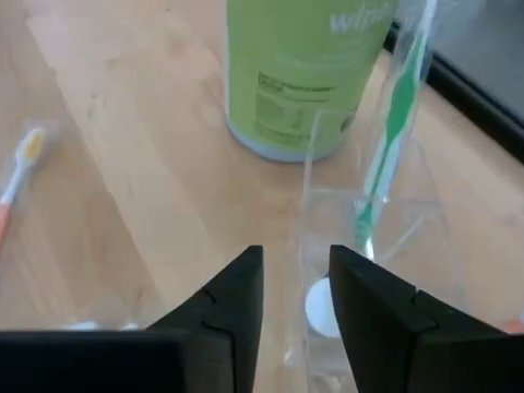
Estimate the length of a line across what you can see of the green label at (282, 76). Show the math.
True size ~ 9.3 cm
Edges: (226, 76), (368, 76)
Size in the image = 368 - 226 = 142 px
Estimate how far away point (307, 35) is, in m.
0.180
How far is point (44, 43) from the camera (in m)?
0.335
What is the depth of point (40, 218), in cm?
24.1
